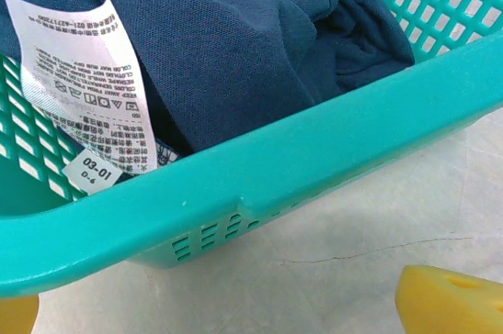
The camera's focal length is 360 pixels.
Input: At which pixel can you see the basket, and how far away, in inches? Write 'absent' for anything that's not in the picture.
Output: (x=335, y=144), 3.0 inches
